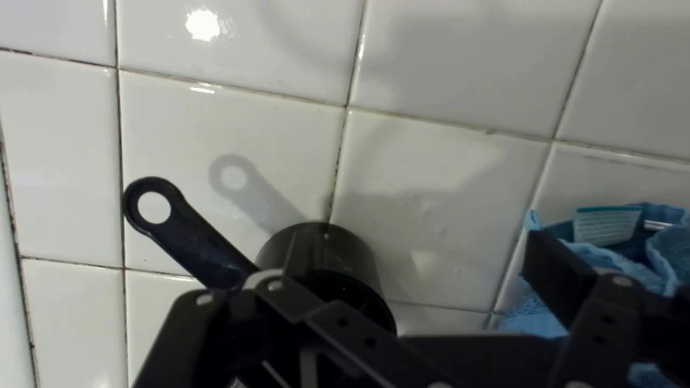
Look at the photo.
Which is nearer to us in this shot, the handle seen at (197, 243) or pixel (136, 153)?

the handle seen at (197, 243)

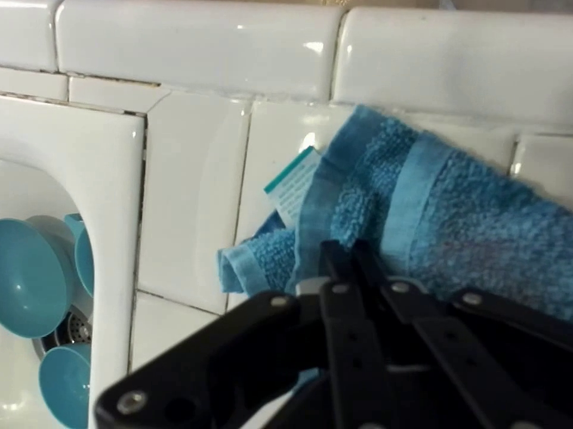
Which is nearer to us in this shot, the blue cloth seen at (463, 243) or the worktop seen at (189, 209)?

the blue cloth

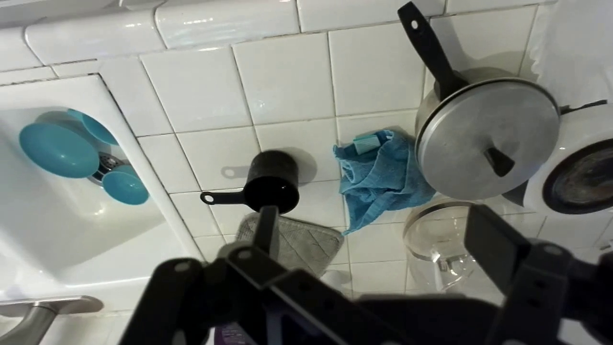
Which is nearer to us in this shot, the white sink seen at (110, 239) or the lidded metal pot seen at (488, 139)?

the lidded metal pot

